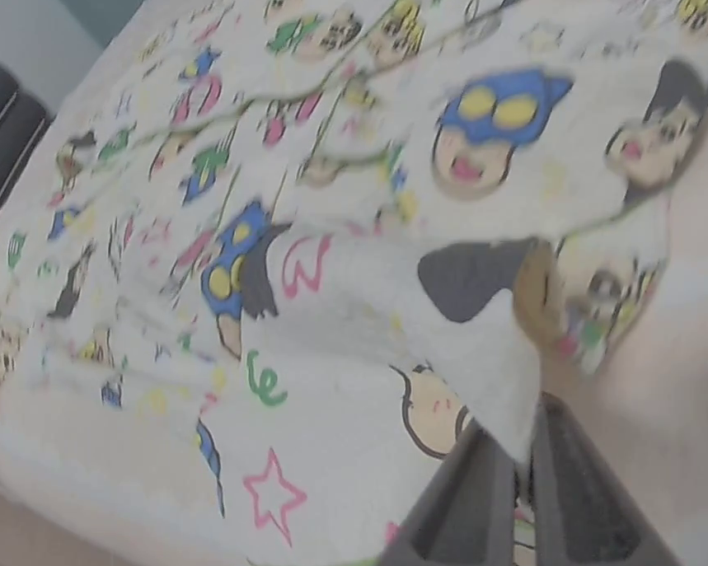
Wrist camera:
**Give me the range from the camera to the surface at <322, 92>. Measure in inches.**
9.4

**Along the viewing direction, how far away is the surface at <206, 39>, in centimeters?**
40.8

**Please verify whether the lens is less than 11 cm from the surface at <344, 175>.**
no

